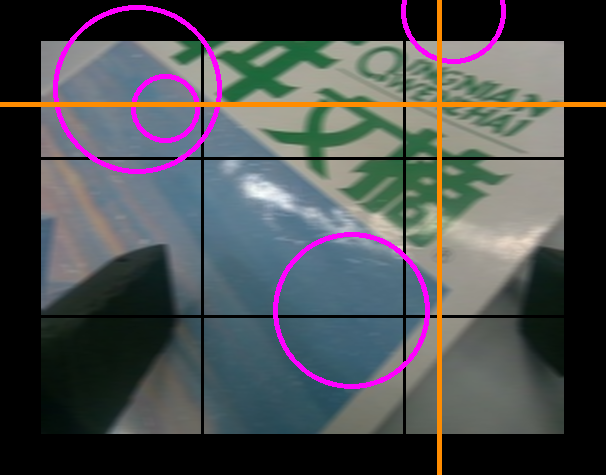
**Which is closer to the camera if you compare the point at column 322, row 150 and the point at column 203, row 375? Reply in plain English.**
In the depth comparison of the point at column 322, row 150 and the point at column 203, row 375, the closer one is the point at column 203, row 375.

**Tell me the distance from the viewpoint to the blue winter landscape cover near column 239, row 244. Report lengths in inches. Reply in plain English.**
The scene depth at the blue winter landscape cover near column 239, row 244 is 4.3 in.

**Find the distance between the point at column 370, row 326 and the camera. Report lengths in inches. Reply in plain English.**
In this image, the depth of the point at column 370, row 326 is roughly 3.5 in.

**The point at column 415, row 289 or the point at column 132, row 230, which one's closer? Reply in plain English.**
Between the point at column 132, row 230 and the point at column 415, row 289, the one closer to the camera is the point at column 415, row 289.

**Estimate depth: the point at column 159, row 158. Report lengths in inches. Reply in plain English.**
The distance from the camera to the point at column 159, row 158 is 5.3 in.

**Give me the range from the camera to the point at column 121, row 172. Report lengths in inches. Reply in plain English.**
The distance between the lens and the point at column 121, row 172 is 5.4 in.

